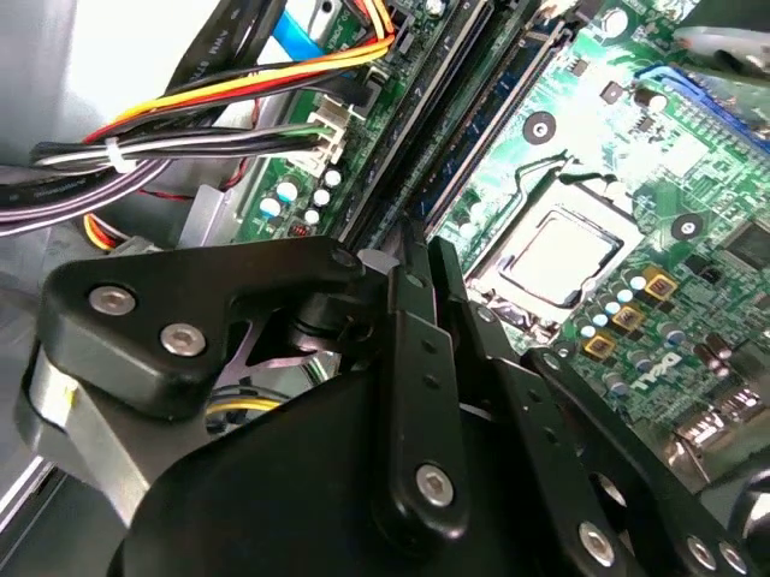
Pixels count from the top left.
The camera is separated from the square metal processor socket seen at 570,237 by 0.19 metres.
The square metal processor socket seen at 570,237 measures 0.06 metres across.
